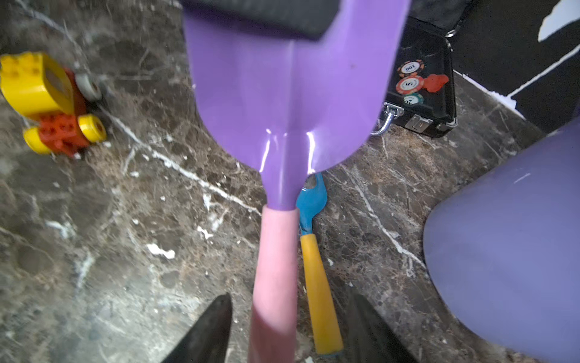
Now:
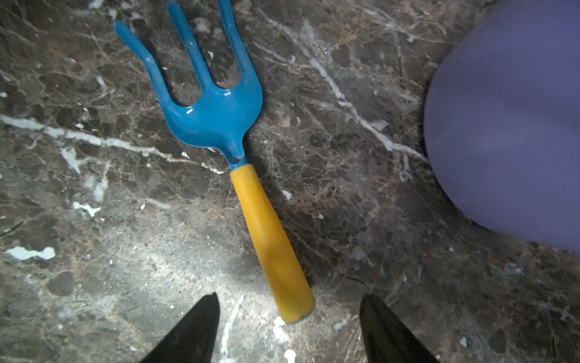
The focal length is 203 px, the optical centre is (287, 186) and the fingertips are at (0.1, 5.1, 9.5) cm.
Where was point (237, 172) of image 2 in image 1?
[307, 237]
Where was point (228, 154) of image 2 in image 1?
[302, 225]
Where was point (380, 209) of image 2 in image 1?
[392, 292]
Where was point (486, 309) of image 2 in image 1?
out of view
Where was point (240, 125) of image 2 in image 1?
[311, 211]
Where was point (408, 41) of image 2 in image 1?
[413, 191]
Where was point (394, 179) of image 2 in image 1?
[403, 273]
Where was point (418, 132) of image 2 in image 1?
[419, 246]
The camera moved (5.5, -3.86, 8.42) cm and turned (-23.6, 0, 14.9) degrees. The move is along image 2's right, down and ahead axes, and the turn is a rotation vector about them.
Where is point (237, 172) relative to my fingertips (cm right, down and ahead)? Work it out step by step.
Same point in image 1: (307, 237)
Lens distortion: small
Corrected for the turn = (307, 237) rotated by (23.6, 0, -14.9) degrees = (308, 146)
Parallax in x = 308 − 237 = 71 px
Pixels from centre = 308 − 287 = 21 px
Depth = (focal length × move right − pixels from centre × move ahead) / parallax = (203 × 5.5 − 21 × 8.42) / 71 = (1116.5 − 176.82) / 71 = 939.68 / 71 = 13.2 cm
Right of the camera = (x − centre x) × depth / focal length = (237 − 287) × 13.2 / 203 = -3.3 cm
Down from the camera = (y − centre y) × depth / focal length = (172 − 186) × 13.2 / 203 = -0.9 cm
Offset = (right, down, depth) − fingertips = (-3.3, -0.9, 13.2) − (0.1, 5.1, 9.5) = (-3.4, -6.0, 3.7) cm
Between the fingers? no
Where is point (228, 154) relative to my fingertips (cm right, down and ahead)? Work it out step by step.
Same point in image 1: (302, 225)
Lens distortion: small
Corrected for the turn = (302, 225) rotated by (23.6, 0, -14.9) degrees = (301, 136)
Parallax in x = 301 − 228 = 73 px
Pixels from centre = 301 − 287 = 14 px
Depth = (focal length × move right − pixels from centre × move ahead) / parallax = (203 × 5.5 − 14 × 8.42) / 73 = (1116.5 − 117.88) / 73 = 998.62 / 73 = 13.7 cm
Right of the camera ≈ -4.0 cm
Down from the camera ≈ -2.0 cm
Offset = (right, down, depth) − fingertips = (-4.0, -2.0, 13.7) − (0.1, 5.1, 9.5) = (-4.1, -7.1, 4.2) cm
Between the fingers? no
